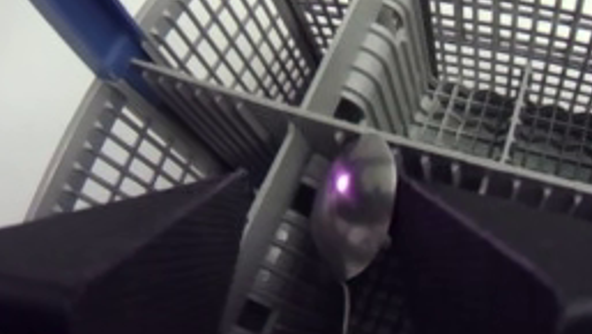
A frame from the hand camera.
Say whether point (79, 120) is located less than 30 cm from the camera that shot this. -> Yes
How far away does point (325, 26) sit from the point where this was shot? Answer in cm. -> Roughly 21.7 cm
Measure how far point (418, 116) and point (42, 187) are from each other. Answer in cm. -> Roughly 14.5 cm
Determine whether point (558, 49) is positioned at a distance of less than 40 cm from the camera. -> Yes
Does point (542, 97) fall at a range of less than 25 cm from the camera? -> Yes
How far does the camera sit from point (42, 187)? Answer in cm. -> Roughly 14.1 cm
Length of the straight line joining point (542, 97) and point (558, 49)? Answer in cm. -> Roughly 3.2 cm
Estimate the distance from the camera to point (270, 247). Answer in cm. -> Roughly 14.1 cm
